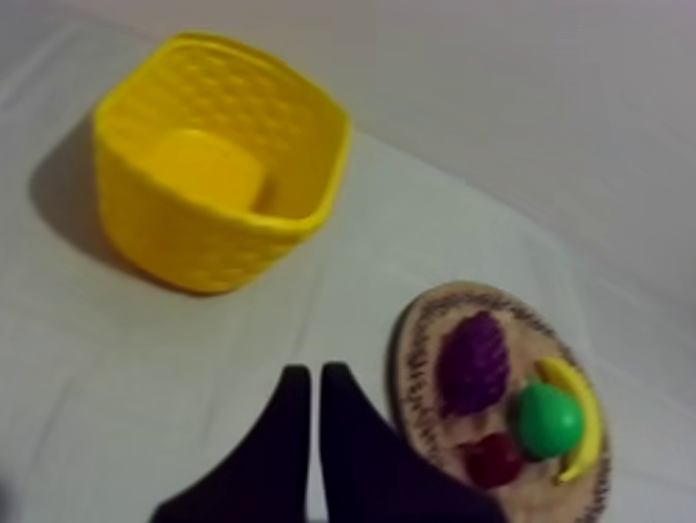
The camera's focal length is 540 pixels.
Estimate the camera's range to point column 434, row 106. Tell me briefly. I'd say 72.9 cm.
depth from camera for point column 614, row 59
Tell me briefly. Close to 66.2 cm.
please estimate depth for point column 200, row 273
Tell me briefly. Close to 41.2 cm.
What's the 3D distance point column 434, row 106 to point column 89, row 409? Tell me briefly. Straight line: 59.2 cm.
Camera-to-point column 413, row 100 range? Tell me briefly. Its depth is about 72.3 cm.
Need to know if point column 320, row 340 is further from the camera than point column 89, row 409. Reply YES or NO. YES
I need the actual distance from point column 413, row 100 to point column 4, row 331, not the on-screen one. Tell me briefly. Looks like 58.8 cm.
